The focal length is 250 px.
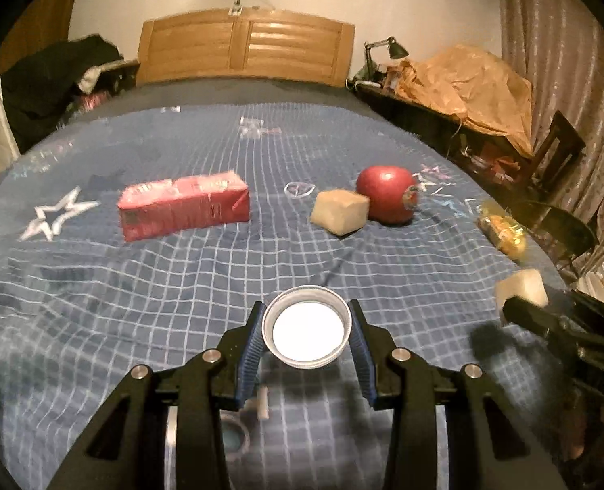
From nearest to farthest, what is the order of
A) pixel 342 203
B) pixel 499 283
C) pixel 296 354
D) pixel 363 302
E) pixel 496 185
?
pixel 296 354, pixel 499 283, pixel 363 302, pixel 342 203, pixel 496 185

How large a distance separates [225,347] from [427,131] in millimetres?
1422

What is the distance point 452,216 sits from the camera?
0.306 metres

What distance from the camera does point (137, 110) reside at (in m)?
0.649

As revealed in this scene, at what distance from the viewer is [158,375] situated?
2.46 inches

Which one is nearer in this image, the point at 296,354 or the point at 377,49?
the point at 296,354

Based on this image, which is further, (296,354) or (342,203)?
(342,203)

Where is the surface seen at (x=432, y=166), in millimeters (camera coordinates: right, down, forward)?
(281, -171, 465)

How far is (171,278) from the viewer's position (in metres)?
0.171

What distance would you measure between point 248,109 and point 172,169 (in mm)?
434

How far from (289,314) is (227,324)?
65 mm

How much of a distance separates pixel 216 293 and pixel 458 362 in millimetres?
194

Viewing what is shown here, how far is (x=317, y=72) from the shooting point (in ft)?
4.472

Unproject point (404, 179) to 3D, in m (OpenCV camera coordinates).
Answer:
(0.115, -0.075, 0.257)

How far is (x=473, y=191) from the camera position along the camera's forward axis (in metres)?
0.415

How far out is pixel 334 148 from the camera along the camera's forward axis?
44.8cm

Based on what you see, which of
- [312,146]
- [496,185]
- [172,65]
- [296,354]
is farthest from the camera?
[172,65]

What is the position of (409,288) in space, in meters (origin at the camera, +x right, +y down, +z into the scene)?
(0.096, 0.038, 0.204)

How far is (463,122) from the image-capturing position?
1036 millimetres

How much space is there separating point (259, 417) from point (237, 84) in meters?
1.333

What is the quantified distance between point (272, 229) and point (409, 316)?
0.146 metres

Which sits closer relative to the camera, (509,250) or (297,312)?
(297,312)

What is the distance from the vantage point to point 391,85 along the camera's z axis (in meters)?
1.301
